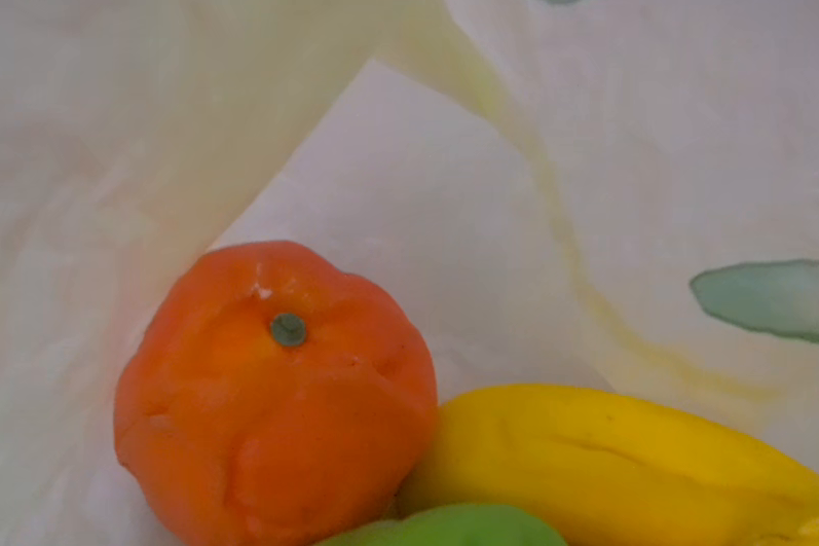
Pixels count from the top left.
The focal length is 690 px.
Query: If the round orange toy fruit at (271, 420) shifted slightly right in the frame, would the horizontal distance between the round orange toy fruit at (271, 420) and the ridged long yellow toy fruit at (618, 488) shrink?
Result: Yes.
Query: Sweeping a vertical line from the image's left edge toward its right, would it reach the ridged long yellow toy fruit at (618, 488) before the round orange toy fruit at (271, 420)?
Result: No.
